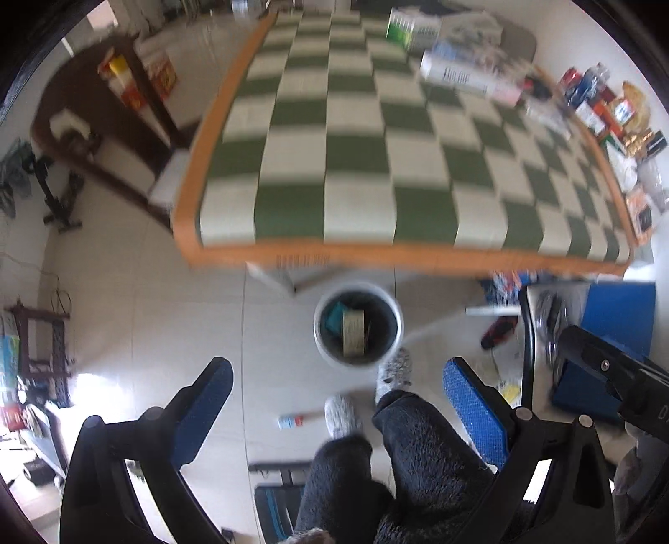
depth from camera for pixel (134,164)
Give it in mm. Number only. 1047
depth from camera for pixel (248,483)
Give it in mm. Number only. 758
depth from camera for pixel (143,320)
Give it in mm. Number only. 879
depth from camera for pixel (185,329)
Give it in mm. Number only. 883
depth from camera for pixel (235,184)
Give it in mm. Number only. 239
